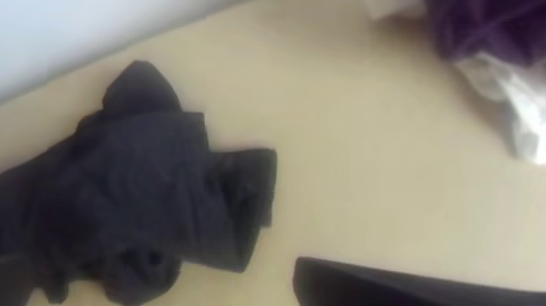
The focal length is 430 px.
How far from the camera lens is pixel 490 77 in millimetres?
346

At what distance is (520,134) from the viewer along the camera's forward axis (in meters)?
0.32

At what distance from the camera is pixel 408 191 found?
34.2 cm

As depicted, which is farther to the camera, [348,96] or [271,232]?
[348,96]

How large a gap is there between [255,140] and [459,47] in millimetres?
208

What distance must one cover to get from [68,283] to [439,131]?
0.37 metres

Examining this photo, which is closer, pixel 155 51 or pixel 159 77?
pixel 159 77

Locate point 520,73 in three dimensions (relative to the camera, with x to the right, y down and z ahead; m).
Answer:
(0.223, -0.067, 0.325)

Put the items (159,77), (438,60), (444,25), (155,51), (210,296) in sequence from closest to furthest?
1. (444,25)
2. (210,296)
3. (438,60)
4. (159,77)
5. (155,51)

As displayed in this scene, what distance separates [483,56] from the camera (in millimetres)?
348

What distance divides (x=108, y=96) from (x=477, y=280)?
40.7 cm

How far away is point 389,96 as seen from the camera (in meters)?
0.39

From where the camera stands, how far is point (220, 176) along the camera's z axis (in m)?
0.37

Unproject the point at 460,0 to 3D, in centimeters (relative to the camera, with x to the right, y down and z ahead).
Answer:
(14.0, -10.5, 27.1)

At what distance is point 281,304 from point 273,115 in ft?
0.59

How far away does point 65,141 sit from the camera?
1.521ft

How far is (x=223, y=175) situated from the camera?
37.1 centimetres

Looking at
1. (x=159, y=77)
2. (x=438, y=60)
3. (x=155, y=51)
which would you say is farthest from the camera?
(x=155, y=51)

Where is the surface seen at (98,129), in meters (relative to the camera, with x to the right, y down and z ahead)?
(-0.177, -0.025, 0.409)

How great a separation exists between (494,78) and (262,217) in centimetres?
24.2

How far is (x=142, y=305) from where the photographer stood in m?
0.34

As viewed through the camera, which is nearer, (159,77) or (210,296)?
(210,296)

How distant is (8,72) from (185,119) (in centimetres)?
48.3
